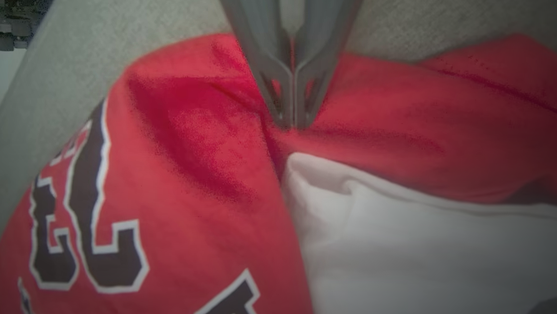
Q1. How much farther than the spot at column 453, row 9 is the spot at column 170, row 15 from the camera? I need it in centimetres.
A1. Roughly 2.7 cm.

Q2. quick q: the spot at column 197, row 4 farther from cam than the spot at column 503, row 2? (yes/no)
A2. Yes.

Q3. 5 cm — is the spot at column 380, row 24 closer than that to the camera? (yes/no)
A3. No.

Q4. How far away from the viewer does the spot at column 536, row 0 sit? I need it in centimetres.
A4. Roughly 9.1 cm.

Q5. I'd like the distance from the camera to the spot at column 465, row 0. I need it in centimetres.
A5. Roughly 9.7 cm.

